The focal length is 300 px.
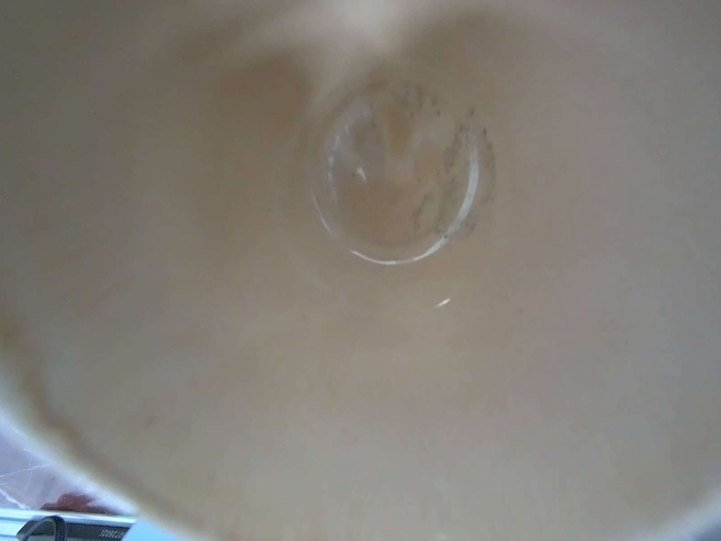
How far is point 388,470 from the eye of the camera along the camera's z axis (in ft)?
0.239

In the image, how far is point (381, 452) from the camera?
0.079 meters

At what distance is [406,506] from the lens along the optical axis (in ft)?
0.208

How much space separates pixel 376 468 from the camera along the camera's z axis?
0.244ft

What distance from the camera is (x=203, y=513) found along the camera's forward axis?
0.054 m

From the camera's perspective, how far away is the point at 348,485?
5.8 centimetres

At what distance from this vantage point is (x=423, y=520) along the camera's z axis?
6.4 cm
